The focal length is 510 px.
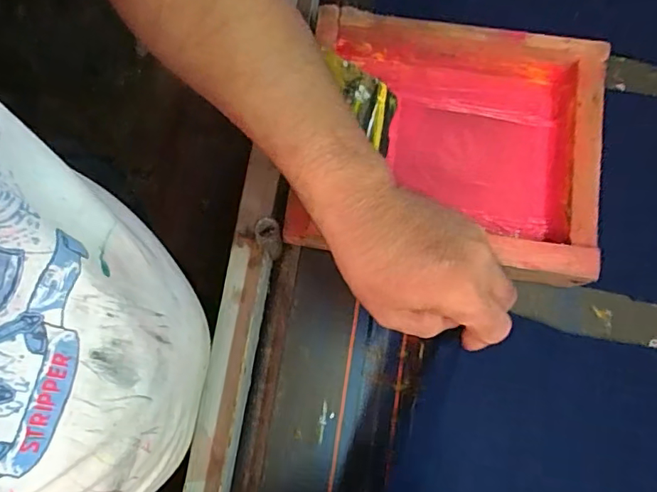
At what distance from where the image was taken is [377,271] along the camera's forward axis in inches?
13.16

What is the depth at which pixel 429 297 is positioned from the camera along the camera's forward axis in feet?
1.076

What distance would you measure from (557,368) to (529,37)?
0.297 m

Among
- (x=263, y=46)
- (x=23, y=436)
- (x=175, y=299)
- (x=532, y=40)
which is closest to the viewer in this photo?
(x=23, y=436)

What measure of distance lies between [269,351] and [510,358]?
0.216m

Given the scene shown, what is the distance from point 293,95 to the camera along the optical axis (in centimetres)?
31.2

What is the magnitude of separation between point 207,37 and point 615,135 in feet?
1.358

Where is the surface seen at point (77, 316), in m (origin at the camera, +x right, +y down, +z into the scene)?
(-0.144, 0.041, 0.275)

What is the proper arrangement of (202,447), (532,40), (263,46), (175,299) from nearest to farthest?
1. (263,46)
2. (175,299)
3. (202,447)
4. (532,40)

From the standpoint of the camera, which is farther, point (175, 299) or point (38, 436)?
point (175, 299)

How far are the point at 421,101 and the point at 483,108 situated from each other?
0.196 feet

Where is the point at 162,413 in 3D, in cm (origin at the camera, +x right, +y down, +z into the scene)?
(-11.8, 11.9, 34.1)

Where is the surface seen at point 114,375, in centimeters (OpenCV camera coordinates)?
(-13.3, 8.1, 29.7)

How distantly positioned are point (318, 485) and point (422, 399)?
11.6 cm

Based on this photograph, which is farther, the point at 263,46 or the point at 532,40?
the point at 532,40

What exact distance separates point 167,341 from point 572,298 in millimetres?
355

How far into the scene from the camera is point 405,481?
419 mm

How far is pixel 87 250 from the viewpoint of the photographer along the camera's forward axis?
285 mm

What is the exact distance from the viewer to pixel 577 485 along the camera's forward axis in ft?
1.429

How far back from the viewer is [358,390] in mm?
438

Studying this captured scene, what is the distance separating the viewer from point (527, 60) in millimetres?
511

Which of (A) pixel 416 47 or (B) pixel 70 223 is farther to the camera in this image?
(A) pixel 416 47

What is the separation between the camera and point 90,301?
28.0cm
